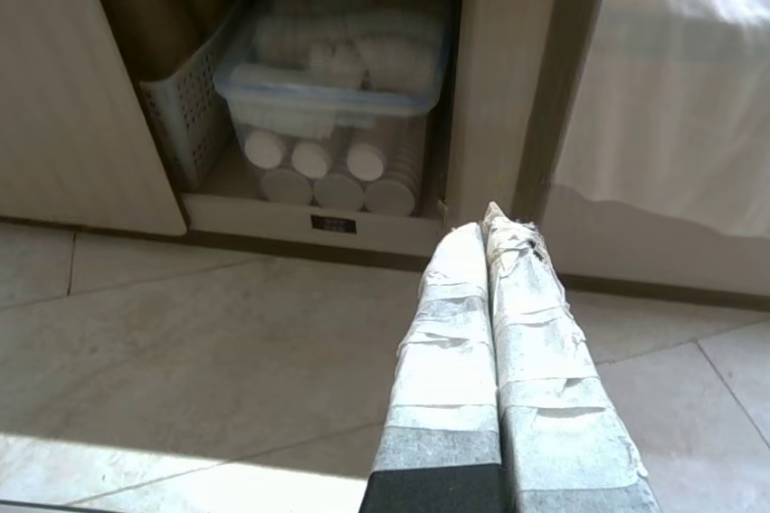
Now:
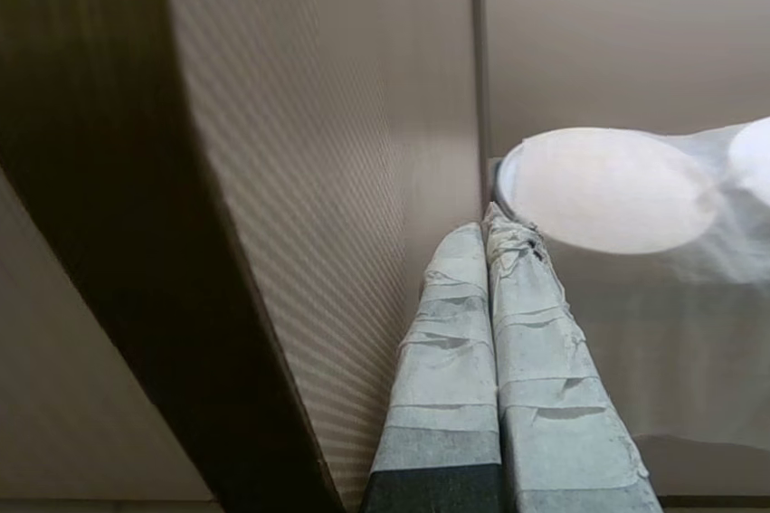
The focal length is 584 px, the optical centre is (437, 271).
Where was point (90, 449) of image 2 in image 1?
[51, 153]
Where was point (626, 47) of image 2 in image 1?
out of view
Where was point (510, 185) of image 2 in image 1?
out of view
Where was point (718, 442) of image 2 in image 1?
[670, 215]
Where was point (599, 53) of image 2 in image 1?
out of view
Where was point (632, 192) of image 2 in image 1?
out of view
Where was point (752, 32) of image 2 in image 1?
out of view
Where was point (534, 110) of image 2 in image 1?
out of view
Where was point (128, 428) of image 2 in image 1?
[93, 129]
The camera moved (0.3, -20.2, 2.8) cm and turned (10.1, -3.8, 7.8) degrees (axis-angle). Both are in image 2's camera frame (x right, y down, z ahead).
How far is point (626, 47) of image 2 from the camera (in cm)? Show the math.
Match in image 1: out of view, so can't triangulate
Depth ≈ 78.3 cm
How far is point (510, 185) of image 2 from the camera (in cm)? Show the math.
Match in image 1: out of view, so can't triangulate
Depth ≈ 68.2 cm
